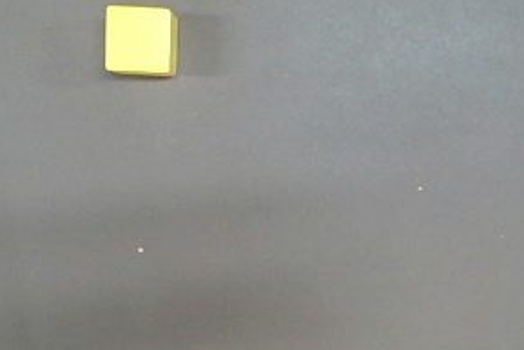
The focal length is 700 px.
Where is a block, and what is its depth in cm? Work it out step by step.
Position in the image: (140, 42)
Edges: (104, 40), (178, 40)
Size in pixels = 178 - 104 = 74 px
Real size ≈ 5.7 cm
Depth = focal length × real size / size in pixels = 700 × 5.7 / 74 = 53.9 cm
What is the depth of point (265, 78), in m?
0.590
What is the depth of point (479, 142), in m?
0.592
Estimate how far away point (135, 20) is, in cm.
53.7
